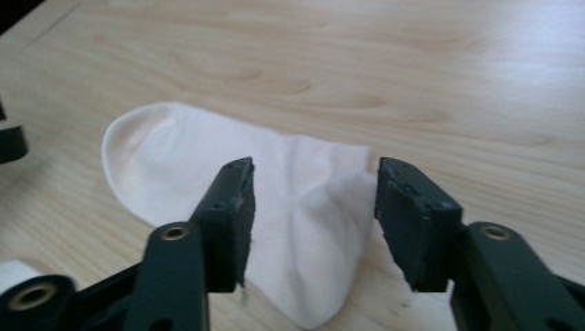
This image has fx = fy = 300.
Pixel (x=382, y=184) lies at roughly 0.094 m from the camera.
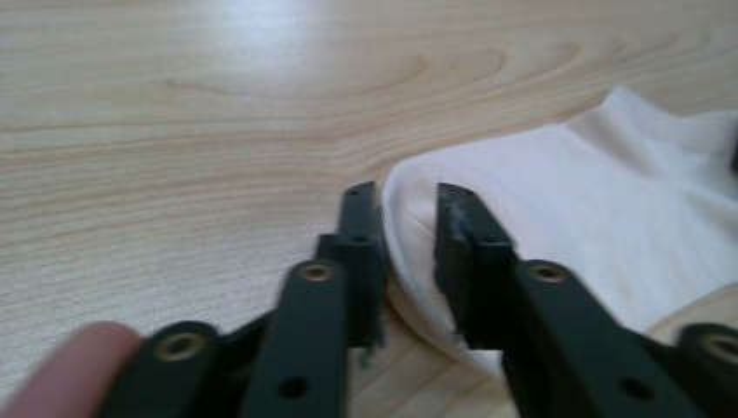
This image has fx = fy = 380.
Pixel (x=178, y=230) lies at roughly 0.102 m from the camera.
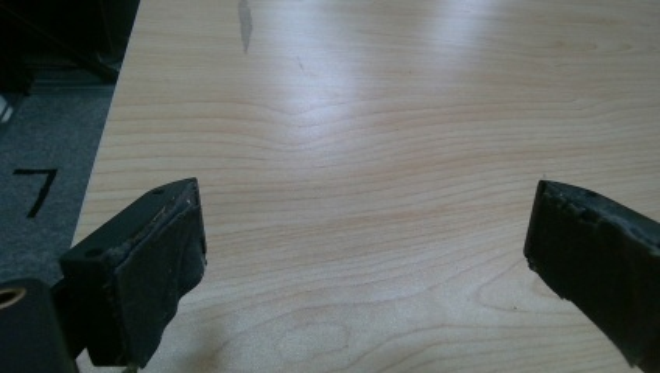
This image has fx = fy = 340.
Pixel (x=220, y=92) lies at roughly 0.189 m from the camera.
